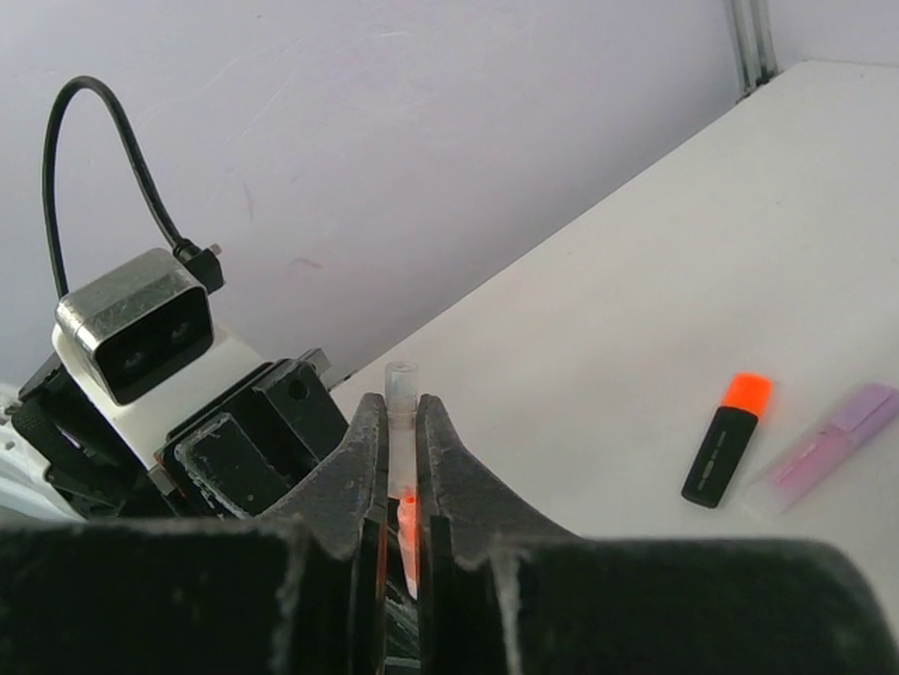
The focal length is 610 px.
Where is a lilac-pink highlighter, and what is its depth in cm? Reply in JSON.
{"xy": [826, 447], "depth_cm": 37.5}
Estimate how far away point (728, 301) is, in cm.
51.0
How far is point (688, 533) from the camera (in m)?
0.39
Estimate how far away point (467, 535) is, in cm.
6.9
